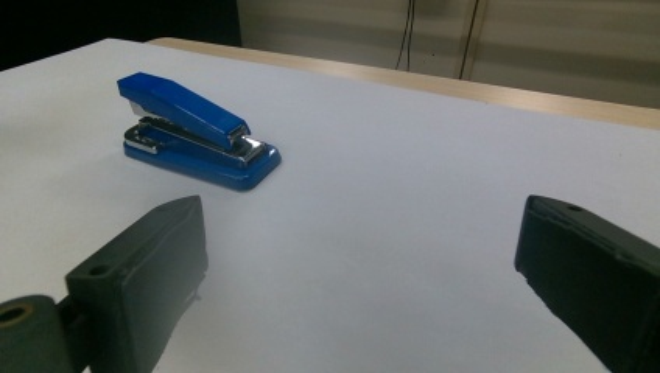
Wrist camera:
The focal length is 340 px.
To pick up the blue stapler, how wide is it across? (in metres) 0.057
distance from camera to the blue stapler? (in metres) 0.256
